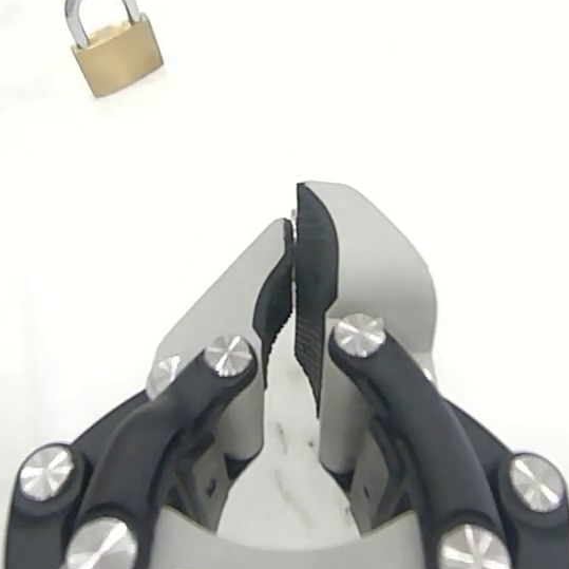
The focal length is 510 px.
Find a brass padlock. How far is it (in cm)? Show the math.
Position in the image: (118, 54)
Edges: (73, 45), (143, 14)
Size in pixels = sqrt((143 - 73)**2 + (45 - 14)**2) = 77 px
True size ~ 4.1 cm
Distance = focal length * true size / size in pixels = 510 * 4.1 / 77 = 27.2 cm
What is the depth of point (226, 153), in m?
0.255
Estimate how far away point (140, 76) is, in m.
0.291
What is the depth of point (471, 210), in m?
0.227
